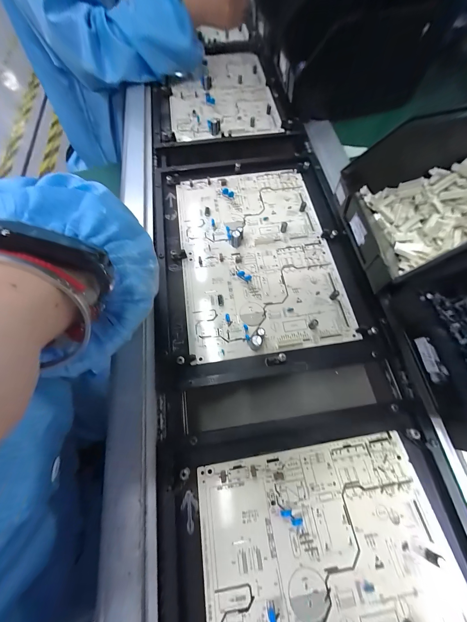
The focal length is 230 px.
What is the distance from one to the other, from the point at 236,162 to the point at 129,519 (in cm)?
45.9

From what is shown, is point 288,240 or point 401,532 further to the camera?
point 288,240

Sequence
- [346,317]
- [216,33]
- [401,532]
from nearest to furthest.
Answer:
1. [401,532]
2. [346,317]
3. [216,33]

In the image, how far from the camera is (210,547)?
7.51 inches

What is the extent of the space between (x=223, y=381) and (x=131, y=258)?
0.155 metres

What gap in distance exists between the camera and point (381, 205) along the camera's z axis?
29.0 centimetres

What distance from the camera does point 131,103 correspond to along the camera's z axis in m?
0.479

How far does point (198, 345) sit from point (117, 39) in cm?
56.6

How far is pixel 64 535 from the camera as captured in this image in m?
0.225

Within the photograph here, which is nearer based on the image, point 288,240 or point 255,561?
point 255,561

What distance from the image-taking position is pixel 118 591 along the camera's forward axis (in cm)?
17.7

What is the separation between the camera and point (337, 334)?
266 millimetres

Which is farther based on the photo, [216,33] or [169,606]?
[216,33]

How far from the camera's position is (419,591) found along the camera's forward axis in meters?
0.175

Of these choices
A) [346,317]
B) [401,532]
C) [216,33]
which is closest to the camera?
[401,532]

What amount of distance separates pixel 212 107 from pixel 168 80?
0.119 meters

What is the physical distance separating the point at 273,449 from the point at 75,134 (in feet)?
2.907

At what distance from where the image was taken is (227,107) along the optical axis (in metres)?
0.442

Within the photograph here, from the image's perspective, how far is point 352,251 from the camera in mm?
287

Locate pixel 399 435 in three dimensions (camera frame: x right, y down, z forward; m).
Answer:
(0.163, 0.122, 0.225)

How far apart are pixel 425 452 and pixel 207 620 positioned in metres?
0.228

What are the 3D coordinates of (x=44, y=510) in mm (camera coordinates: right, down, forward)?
(-168, 178, 204)

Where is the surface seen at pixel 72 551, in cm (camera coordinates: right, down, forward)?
(-17.1, 25.5, 24.3)
